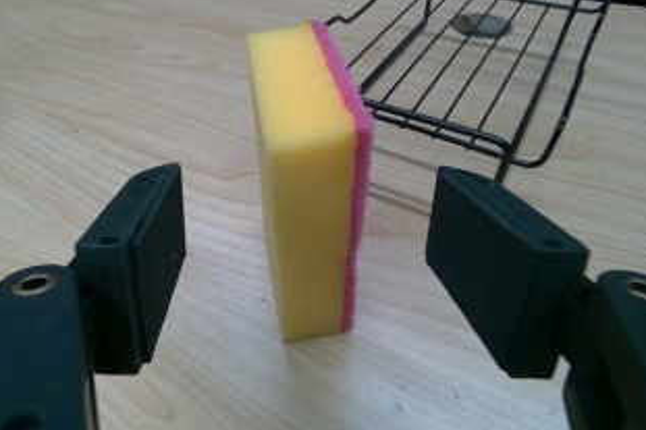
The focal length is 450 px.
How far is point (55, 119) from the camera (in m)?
0.333
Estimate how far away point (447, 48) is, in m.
0.359
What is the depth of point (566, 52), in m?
0.342
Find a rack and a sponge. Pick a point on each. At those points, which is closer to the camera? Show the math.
Rack: pixel (482, 50), depth: about 35.3 cm
Sponge: pixel (314, 125), depth: about 12.3 cm
Compare the depths: 12.3 < 35.3
Answer: sponge
